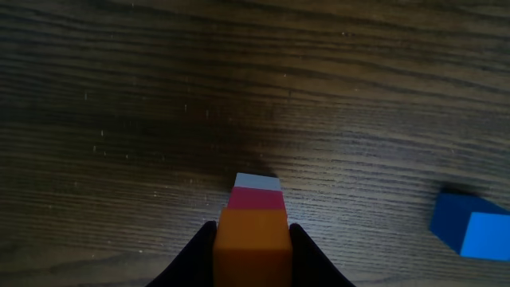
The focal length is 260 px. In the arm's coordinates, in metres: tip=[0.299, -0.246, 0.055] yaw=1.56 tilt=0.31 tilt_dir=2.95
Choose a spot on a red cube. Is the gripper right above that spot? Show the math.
Red cube: at (258, 198)
Where the gripper would land: (250, 239)
Offset right in the image ≈ 0.003 m
Offset up in the image ≈ 0.008 m
Image right, in the arm's axes = (cos(yaw), sin(yaw)) = (cos(1.56), sin(1.56)) = (0.011, 1.000)
Image up, in the arm's axes = (-sin(yaw), cos(yaw)) = (-1.000, 0.011)
Move = offset right × image right + offset up × image up = 0.003 × (0.011, 1.000) + 0.008 × (-1.000, 0.011) = (-0.008, 0.003) m
New position = tip + move = (0.299, -0.246) + (-0.008, 0.003) = (0.291, -0.243) m
Distance to move = √((-0.008)² + 0.003²) = 0.009 m
Lined up (within 0.02 m)? 0.009 < 0.02, so yes
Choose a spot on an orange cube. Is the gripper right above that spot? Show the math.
Orange cube: at (251, 238)
Where the gripper would land: (250, 239)
Offset right in the image ≈ 0.000 m
Offset up in the image ≈ 0.008 m
Image right, in the arm's axes = (cos(yaw), sin(yaw)) = (cos(1.56), sin(1.56)) = (0.011, 1.000)
Image up, in the arm's axes = (-sin(yaw), cos(yaw)) = (-1.000, 0.011)
Move = offset right × image right + offset up × image up = 0.000 × (0.011, 1.000) + 0.008 × (-1.000, 0.011) = (-0.008, 0.000) m
New position = tip + move = (0.299, -0.246) + (-0.008, 0.000) = (0.291, -0.246) m
Distance to move = √((-0.008)² + 0.000²) = 0.008 m
Lined up (within 0.02 m)? 0.008 < 0.02, so yes
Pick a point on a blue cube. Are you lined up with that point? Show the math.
Blue cube: at (471, 227)
Where the gripper would land: (250, 239)
Offset right in the image ≈ 0.115 m
Offset up in the image ≈ -0.014 m (as if seen from straight overhead; perspective puts the point's pixel above the landing spot)
Image right, in the arm's axes = (cos(yaw), sin(yaw)) = (cos(1.56), sin(1.56)) = (0.011, 1.000)
Image up, in the arm's axes = (-sin(yaw), cos(yaw)) = (-1.000, 0.011)
Move = offset right × image right + offset up × image up = 0.115 × (0.011, 1.000) + (-0.014) × (-1.000, 0.011) = (0.015, 0.115) m
New position = tip + move = (0.299, -0.246) + (0.015, 0.115) = (0.314, -0.131) m
Distance to move = √(0.015² + 0.115²) = 0.116 m
Lined up (within 0.02 m)? 0.116 ≥ 0.02, so no
